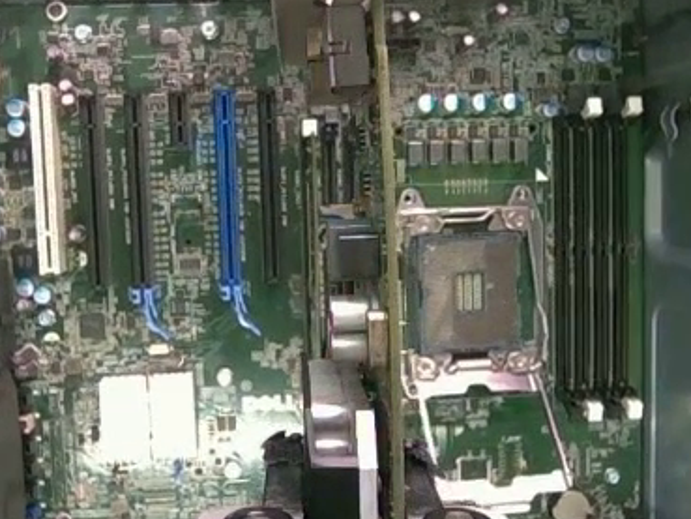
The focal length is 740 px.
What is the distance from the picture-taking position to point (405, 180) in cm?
35.8

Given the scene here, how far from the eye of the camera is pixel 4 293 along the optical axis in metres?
0.33

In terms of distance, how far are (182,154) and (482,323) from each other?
16.6 centimetres

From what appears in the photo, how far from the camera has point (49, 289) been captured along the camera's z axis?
337 mm

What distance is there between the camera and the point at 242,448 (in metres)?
0.36

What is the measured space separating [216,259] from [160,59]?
0.320ft

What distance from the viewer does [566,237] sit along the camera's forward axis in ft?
1.21

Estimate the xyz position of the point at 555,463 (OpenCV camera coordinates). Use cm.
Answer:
(10.6, 10.4, 38.3)

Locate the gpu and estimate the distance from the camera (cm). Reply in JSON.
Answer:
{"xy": [349, 433], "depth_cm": 12.3}

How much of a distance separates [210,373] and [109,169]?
0.11 metres

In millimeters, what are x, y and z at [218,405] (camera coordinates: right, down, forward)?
(-62, 70, 356)

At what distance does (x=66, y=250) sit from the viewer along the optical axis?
13.23 inches

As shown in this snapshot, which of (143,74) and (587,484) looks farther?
(587,484)

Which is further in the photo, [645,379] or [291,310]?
[645,379]

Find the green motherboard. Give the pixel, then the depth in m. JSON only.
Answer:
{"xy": [182, 340], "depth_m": 0.350}

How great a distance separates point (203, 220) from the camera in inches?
13.65

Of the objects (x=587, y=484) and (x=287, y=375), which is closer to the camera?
(x=287, y=375)

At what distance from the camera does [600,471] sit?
0.39 metres

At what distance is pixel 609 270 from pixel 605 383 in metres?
0.06
